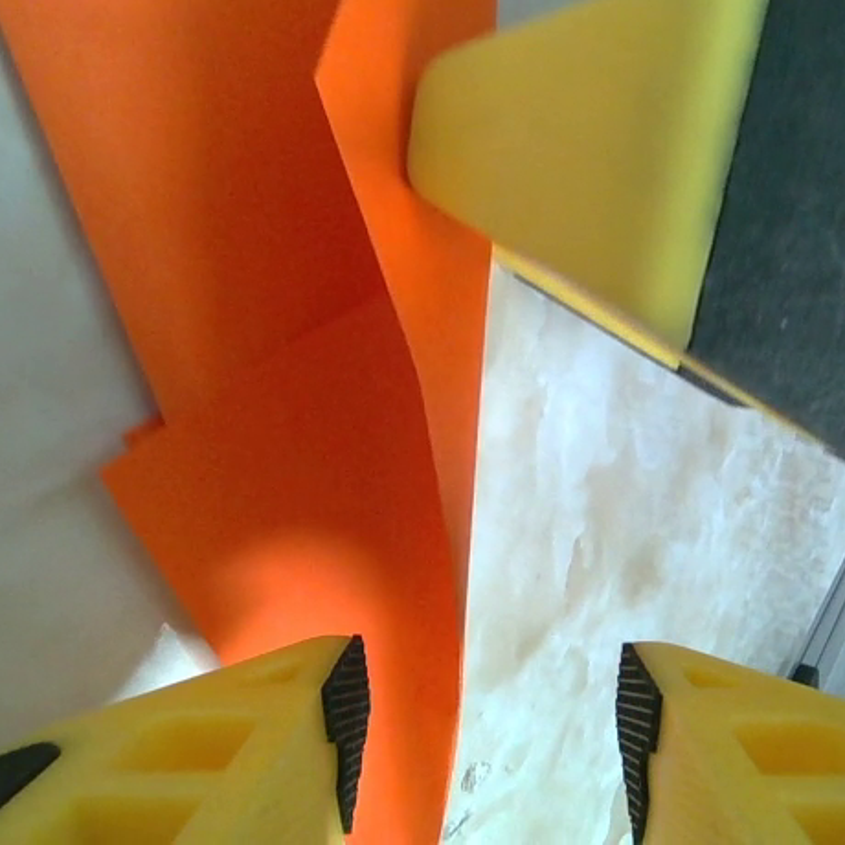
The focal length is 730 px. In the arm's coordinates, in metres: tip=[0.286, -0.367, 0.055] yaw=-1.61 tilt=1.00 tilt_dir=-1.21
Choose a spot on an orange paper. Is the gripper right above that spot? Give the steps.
Orange paper: pixel (281, 504)
Going straight down, the gripper lands at: (361, 629)
Gap right in the image ≈ -0.008 m
Gap up in the image ≈ 0.020 m
Image right, in the arm's axes = (cos(yaw), sin(yaw)) = (cos(-1.61), sin(-1.61)) = (-0.039, -0.999)
Image up, in the arm's axes = (-sin(yaw), cos(yaw)) = (0.999, -0.039)
Move = gap right × image right + gap up × image up = -0.008 × (-0.039, -0.999) + 0.020 × (0.999, -0.039) = (0.020, 0.007) m
New position = tip + move = (0.286, -0.367) + (0.020, 0.007) = (0.306, -0.360) m
Length of the move = √(0.020² + 0.007²) = 0.021 m
Lined up (within 0.02 m)? 0.021 ≥ 0.02, so no
